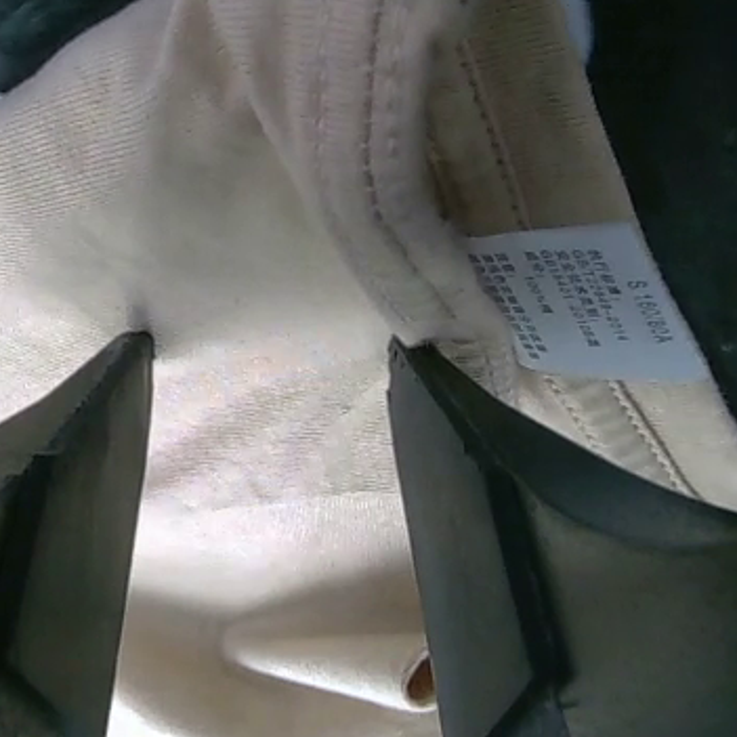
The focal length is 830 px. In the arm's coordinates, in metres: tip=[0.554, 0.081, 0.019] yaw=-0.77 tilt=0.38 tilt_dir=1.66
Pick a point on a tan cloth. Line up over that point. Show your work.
Tan cloth: at (250, 171)
Where the gripper would land: (265, 355)
Gap right in the image ≈ 0.001 m
Gap up in the image ≈ 0.042 m
Image right, in the arm's axes = (cos(yaw), sin(yaw)) = (cos(-0.77), sin(-0.77)) = (0.718, -0.696)
Image up, in the arm's axes = (-sin(yaw), cos(yaw)) = (0.696, 0.718)
Move = gap right × image right + gap up × image up = 0.001 × (0.718, -0.696) + 0.042 × (0.696, 0.718) = (0.030, 0.029) m
Goal = tip + move = (0.554, 0.081) + (0.030, 0.029) = (0.584, 0.110) m
Distance to move = √(0.030² + 0.029²) = 0.042 m
Lined up to begin with (within 0.02 m)? 0.042 ≥ 0.02, so no
